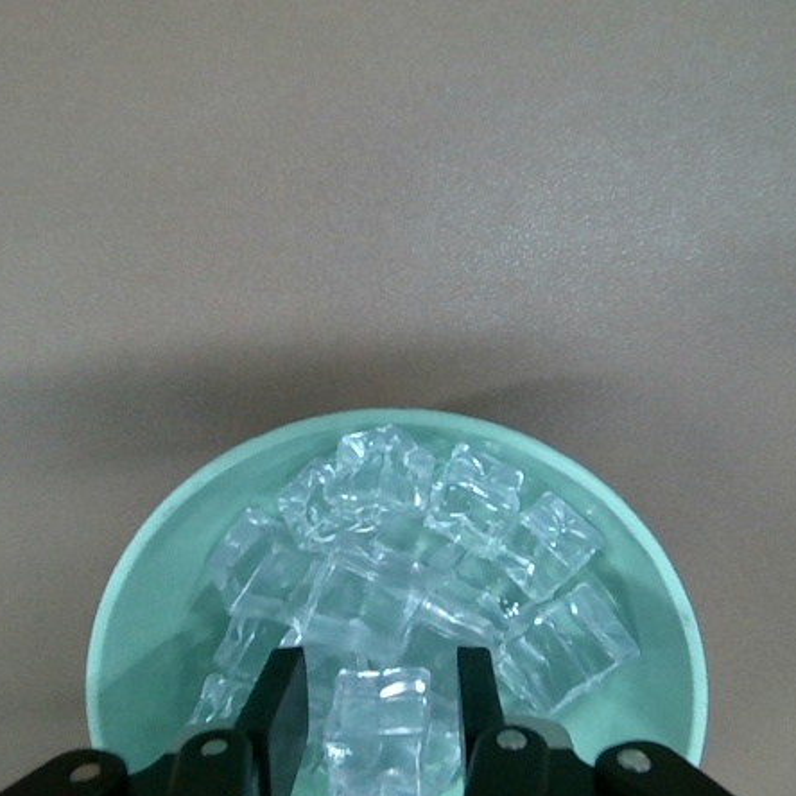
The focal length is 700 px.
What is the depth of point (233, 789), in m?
0.104
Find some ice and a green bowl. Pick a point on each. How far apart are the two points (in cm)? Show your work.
Ice: pixel (475, 501), depth ≈ 17.3 cm
Green bowl: pixel (160, 622), depth ≈ 16.6 cm
Offset in the image plane ≈ 8.2 cm
Depth offset = 17.3 - 16.6 = 0.7 cm
Straight-line distance = √(offset in the image plane² + depth offset²) = √(8.2² + 0.7²) = 8.2 cm
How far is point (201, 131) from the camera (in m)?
0.184
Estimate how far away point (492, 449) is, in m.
0.160
